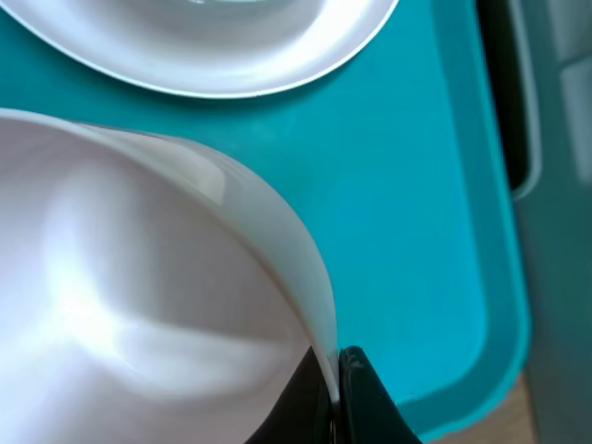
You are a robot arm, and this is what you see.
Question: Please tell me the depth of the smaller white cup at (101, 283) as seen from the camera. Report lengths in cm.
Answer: 14.0 cm.

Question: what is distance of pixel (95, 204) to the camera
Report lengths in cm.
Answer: 13.2 cm, roughly.

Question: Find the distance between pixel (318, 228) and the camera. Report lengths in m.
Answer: Somewhere near 0.187 m.

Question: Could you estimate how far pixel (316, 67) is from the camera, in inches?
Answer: Close to 6.7 in.

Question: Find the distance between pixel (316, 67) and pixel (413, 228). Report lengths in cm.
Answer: ~8.9 cm

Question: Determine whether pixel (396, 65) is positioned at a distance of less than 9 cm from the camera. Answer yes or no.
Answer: no

